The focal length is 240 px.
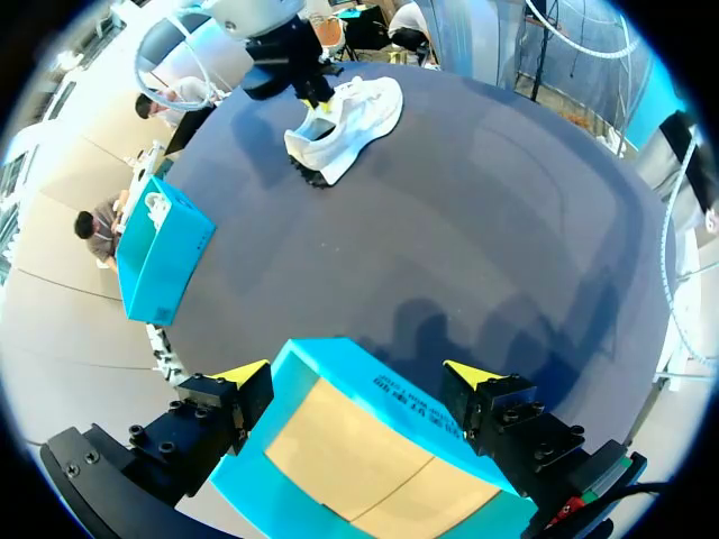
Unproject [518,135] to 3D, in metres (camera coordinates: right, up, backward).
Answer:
(0.311, 0.270, -0.320)

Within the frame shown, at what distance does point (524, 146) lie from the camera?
31.3 centimetres

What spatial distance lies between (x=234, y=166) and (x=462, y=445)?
731mm

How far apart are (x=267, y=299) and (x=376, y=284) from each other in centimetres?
19.5

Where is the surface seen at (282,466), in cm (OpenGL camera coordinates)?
(-13.6, -34.9, -31.2)

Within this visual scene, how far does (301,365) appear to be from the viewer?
0.246 m

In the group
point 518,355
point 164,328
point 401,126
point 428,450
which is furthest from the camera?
point 164,328

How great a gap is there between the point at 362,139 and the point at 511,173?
27.3 centimetres

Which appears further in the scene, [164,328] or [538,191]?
[164,328]

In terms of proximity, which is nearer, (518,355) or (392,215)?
(518,355)

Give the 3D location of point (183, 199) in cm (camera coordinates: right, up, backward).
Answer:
(-48.1, 21.0, -50.4)

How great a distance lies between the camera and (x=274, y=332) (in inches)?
14.86

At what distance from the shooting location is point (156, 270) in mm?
391

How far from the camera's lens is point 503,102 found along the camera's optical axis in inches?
13.44

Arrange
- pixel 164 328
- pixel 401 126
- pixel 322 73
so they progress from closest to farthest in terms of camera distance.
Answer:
1. pixel 322 73
2. pixel 401 126
3. pixel 164 328

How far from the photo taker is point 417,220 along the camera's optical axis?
13.62 inches

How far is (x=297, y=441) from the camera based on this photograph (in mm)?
318

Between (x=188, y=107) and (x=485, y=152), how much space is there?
156.7cm

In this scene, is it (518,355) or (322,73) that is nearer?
(322,73)

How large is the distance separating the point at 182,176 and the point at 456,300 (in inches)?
37.57

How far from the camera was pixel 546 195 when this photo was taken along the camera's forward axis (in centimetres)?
28.6

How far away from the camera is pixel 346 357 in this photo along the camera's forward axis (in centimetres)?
25.3

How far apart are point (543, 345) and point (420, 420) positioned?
0.696ft
